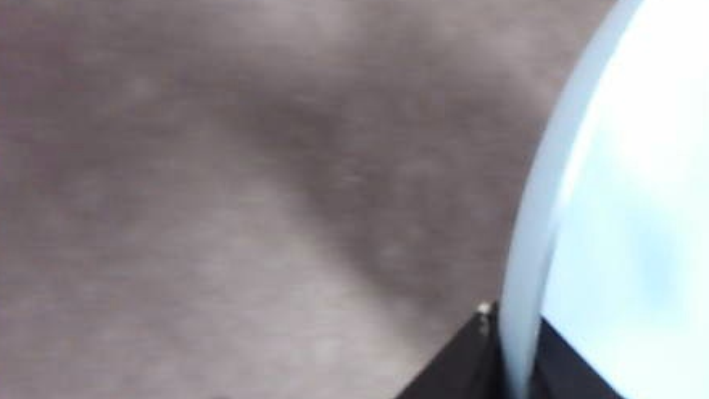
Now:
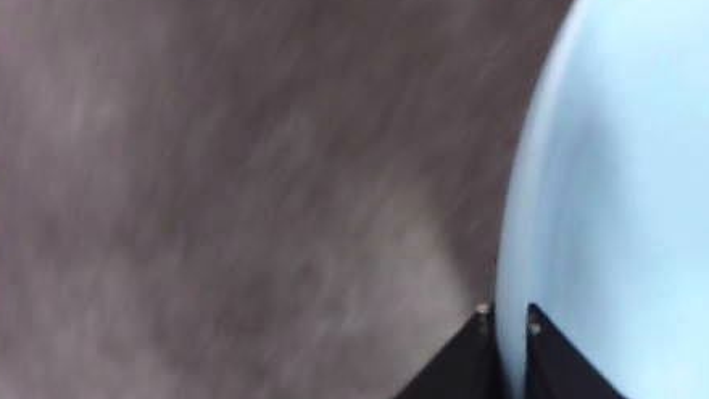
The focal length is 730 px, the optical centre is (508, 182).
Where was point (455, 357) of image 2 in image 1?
on the gripper
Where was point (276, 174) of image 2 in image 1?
out of view
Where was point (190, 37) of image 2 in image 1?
out of view
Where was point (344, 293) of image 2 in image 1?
out of view
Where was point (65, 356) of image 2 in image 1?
out of view
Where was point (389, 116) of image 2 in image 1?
out of view
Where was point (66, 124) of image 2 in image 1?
out of view
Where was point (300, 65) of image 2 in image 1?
out of view
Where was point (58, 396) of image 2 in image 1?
out of view
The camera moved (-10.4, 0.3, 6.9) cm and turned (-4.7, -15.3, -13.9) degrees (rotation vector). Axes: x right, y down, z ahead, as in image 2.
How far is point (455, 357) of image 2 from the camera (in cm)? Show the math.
Match in image 1: it moves with the camera, so can't triangulate
Estimated depth ≈ 10.8 cm
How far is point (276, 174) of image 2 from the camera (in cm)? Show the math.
Match in image 1: out of view, so can't triangulate
Estimated depth ≈ 18.4 cm
